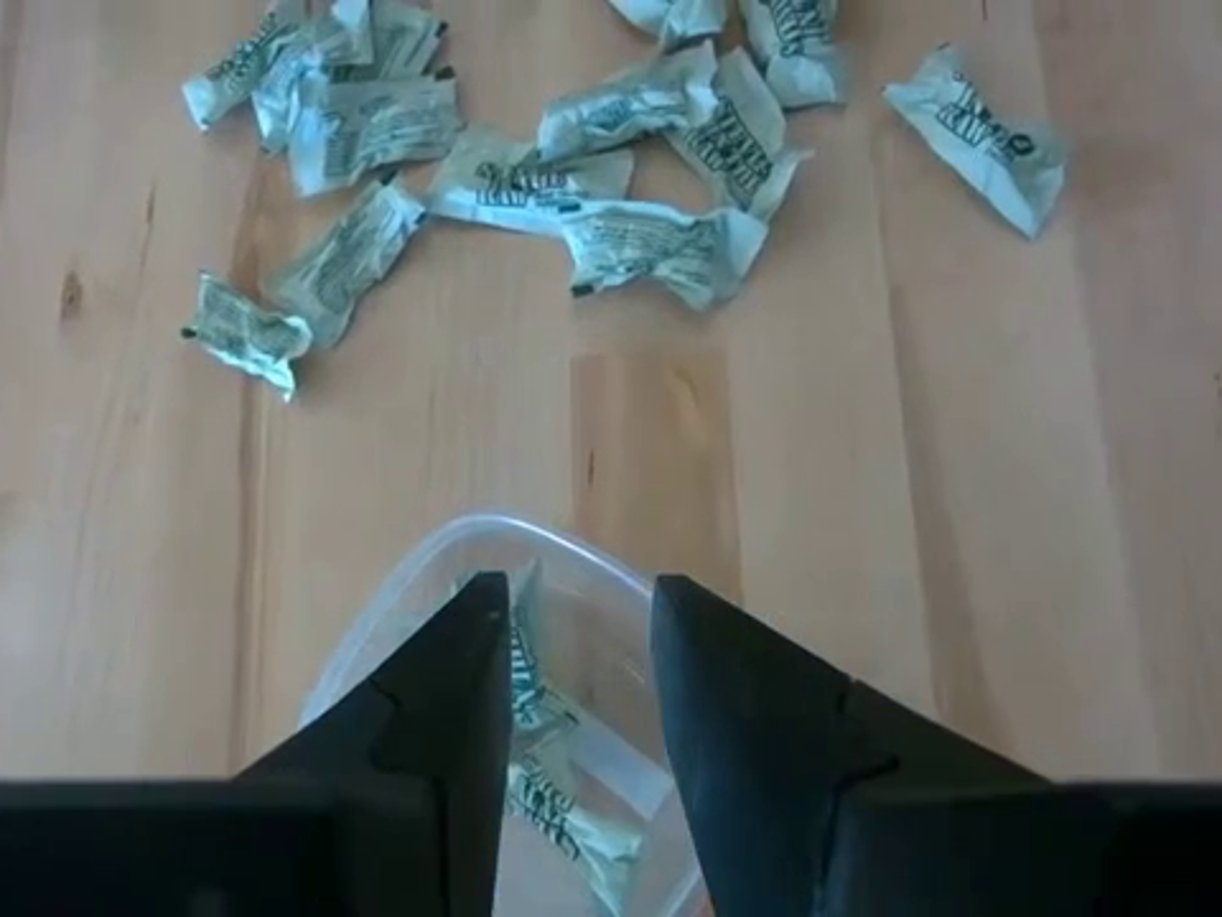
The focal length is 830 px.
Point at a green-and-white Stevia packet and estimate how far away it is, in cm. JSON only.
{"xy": [737, 151], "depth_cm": 23.3}
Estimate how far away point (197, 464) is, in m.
0.26
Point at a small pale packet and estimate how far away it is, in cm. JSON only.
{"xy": [658, 98], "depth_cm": 23.3}
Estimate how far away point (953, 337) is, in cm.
21.4
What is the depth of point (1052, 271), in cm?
21.2
